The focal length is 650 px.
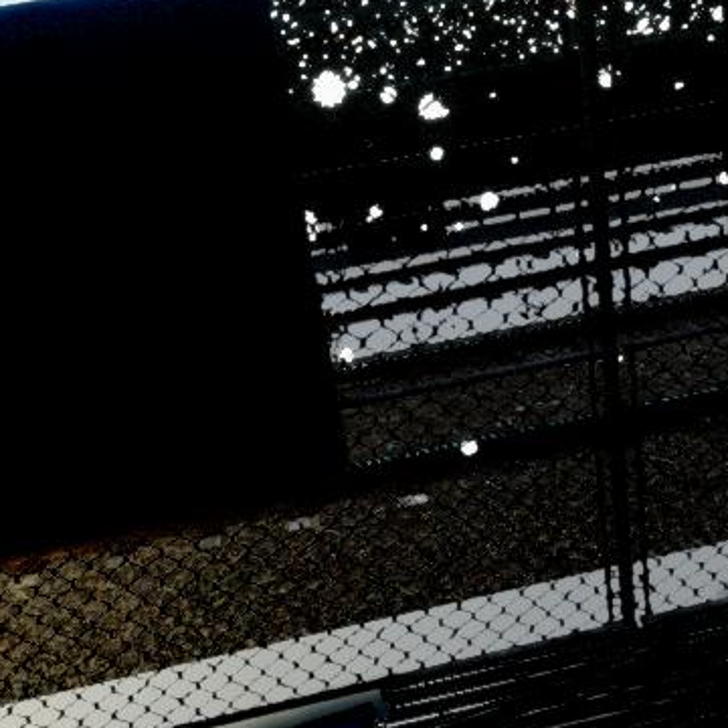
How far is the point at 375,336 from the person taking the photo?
8.30 m

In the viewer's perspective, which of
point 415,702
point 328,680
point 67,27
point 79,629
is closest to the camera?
point 67,27

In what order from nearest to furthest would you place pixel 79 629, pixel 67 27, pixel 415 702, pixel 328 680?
pixel 67 27
pixel 415 702
pixel 328 680
pixel 79 629

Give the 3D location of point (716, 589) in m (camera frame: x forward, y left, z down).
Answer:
(3.53, -1.85, 1.17)

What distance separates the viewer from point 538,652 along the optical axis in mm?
3214

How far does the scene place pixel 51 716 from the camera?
136 inches

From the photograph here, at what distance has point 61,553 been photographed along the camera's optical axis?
455cm

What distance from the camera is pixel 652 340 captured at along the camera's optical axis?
273 centimetres

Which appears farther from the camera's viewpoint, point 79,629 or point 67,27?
point 79,629

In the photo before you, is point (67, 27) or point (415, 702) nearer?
point (67, 27)

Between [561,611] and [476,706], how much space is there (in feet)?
2.96

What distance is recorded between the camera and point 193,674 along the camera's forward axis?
3567mm

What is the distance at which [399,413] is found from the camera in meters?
5.92

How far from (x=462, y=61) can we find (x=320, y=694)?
146ft

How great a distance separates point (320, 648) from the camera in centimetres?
359

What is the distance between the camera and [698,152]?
1521 cm

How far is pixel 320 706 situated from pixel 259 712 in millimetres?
318

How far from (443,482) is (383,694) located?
1698 mm

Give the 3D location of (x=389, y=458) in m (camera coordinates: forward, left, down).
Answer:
(4.68, -0.18, 0.65)

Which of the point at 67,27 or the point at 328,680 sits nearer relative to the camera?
the point at 67,27

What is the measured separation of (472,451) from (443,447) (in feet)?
0.66

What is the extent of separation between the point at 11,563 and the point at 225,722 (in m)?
2.35

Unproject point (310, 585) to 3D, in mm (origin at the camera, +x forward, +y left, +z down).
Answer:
(3977, 323, 1306)
